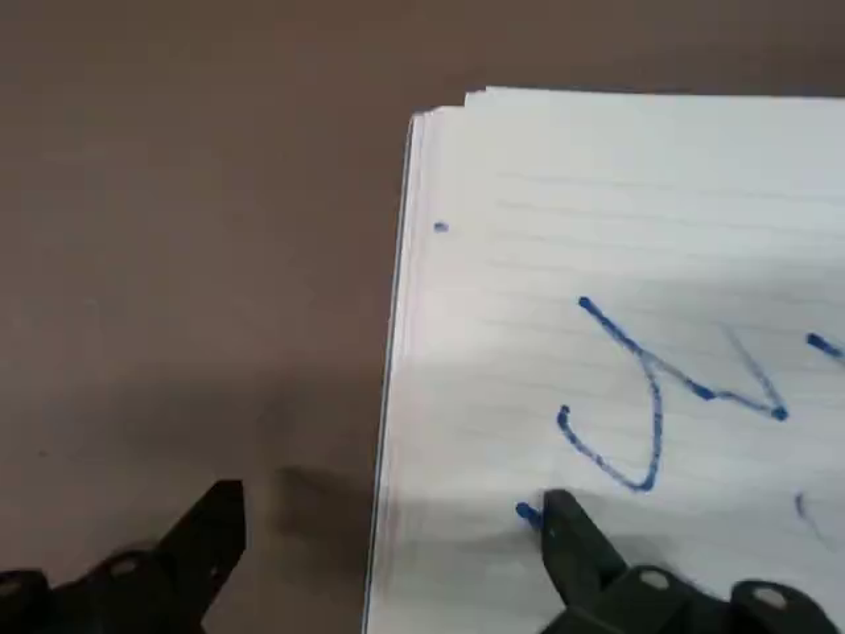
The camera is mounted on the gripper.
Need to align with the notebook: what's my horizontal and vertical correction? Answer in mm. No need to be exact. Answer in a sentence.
To point right at the notebook, I need to shift 60 millimeters to the right and 53 millimeters up.
